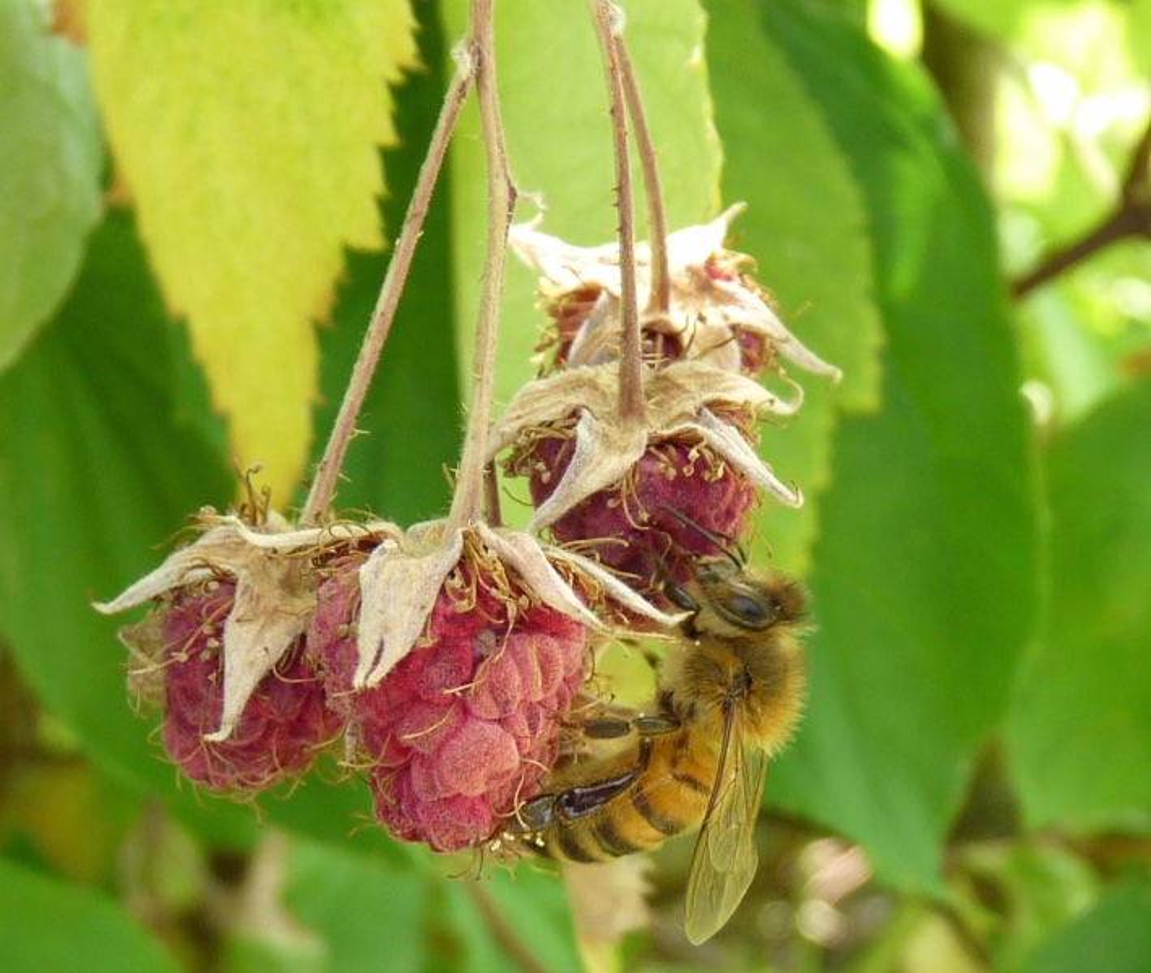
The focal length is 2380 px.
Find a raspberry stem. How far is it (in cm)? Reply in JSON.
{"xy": [388, 300], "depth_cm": 8.9}
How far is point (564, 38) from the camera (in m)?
0.100
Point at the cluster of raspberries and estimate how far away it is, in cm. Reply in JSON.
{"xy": [482, 599], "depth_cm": 8.6}
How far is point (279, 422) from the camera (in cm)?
10.4
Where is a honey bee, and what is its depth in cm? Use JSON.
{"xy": [689, 741], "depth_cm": 10.7}
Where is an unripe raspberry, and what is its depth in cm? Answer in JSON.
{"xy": [456, 704], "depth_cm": 8.5}
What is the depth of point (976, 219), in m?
0.138
